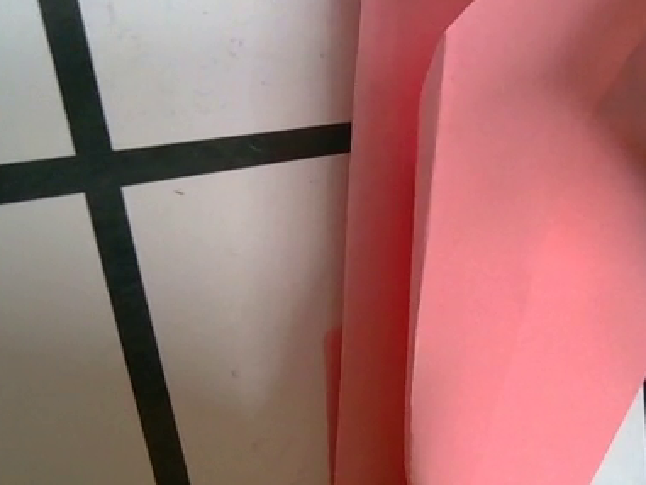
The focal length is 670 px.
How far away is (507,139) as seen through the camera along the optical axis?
0.350 ft

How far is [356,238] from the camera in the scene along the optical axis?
94 millimetres

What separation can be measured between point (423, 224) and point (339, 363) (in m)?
0.023

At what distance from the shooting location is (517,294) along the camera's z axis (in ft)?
0.356

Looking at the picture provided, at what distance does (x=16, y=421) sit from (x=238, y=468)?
27mm

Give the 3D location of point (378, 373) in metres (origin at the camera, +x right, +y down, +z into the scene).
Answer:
(0.008, 0.019, 0.095)

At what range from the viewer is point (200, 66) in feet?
0.275

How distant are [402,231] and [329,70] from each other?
2.4cm

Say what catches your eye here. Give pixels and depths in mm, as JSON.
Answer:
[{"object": "paper", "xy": [528, 265], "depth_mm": 110}]

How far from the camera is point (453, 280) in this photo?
4.00 inches

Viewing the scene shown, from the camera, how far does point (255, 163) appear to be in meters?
0.088

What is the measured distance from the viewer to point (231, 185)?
86 mm

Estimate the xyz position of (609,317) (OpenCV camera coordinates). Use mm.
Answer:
(54, 14, 121)

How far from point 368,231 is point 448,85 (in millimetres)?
26

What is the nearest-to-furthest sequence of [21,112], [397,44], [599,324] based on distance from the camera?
[21,112], [397,44], [599,324]

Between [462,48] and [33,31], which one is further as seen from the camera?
[462,48]

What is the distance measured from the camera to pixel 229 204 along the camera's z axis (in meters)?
0.086

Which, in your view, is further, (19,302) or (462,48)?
(462,48)
